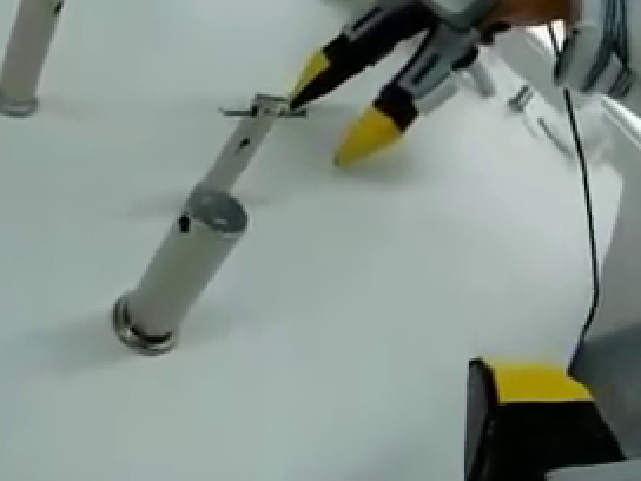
(1) Which has the lower depth value, the surface at <236, 192> or the surface at <519, 345>?
A: the surface at <236, 192>
B: the surface at <519, 345>
Solution: A: the surface at <236, 192>
(2) Which has the lower depth value, the surface at <173, 288> or the surface at <250, 390>?
A: the surface at <173, 288>
B: the surface at <250, 390>
Solution: A: the surface at <173, 288>
(3) Which has the lower depth value, the surface at <175, 470> or the surface at <552, 1>?
A: the surface at <552, 1>
B: the surface at <175, 470>
Solution: B: the surface at <175, 470>
(4) How far is the surface at <432, 411> from me, looking through this camera?
A: 23.8 centimeters
B: 12.6 centimeters
Solution: A: 23.8 centimeters
(5) The surface at <552, 1> to the surface at <519, 345>, how far?
A: 12.7 centimeters
B: 24.5 centimeters
Solution: B: 24.5 centimeters
(6) Now find how far the surface at <432, 411> is from the surface at <236, 192>.
A: 33.1 centimeters
B: 70.1 centimeters
C: 15.6 centimeters
Solution: C: 15.6 centimeters
(7) What's the as-the-crow-flies distance from the surface at <250, 390> to the surface at <173, 288>?
A: 2.9 centimeters
B: 4.1 centimeters
C: 5.8 centimeters
D: 8.1 centimeters
Solution: C: 5.8 centimeters
